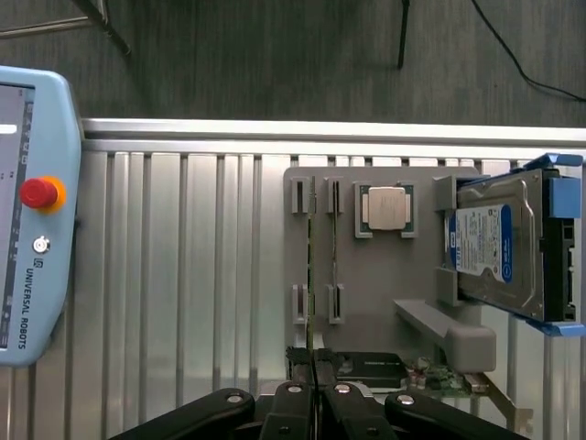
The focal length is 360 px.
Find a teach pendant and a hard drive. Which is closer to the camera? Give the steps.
Teach pendant: at (27, 211), depth ≈ 35.3 cm
Hard drive: at (500, 244), depth ≈ 27.8 cm
Depths: 27.8 < 35.3
Answer: hard drive
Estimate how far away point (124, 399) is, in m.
0.382
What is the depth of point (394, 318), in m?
0.380
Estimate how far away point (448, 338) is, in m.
0.255
